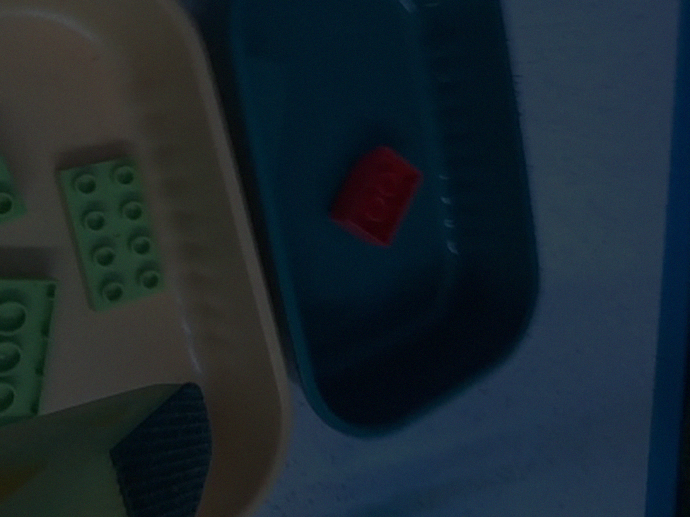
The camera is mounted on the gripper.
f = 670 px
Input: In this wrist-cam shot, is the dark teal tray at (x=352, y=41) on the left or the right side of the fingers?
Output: left
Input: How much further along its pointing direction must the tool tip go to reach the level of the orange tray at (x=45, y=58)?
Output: 19.9 cm
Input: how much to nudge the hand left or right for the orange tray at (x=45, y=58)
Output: 17.0 cm to the left
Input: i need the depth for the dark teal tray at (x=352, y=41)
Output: 37.9 cm
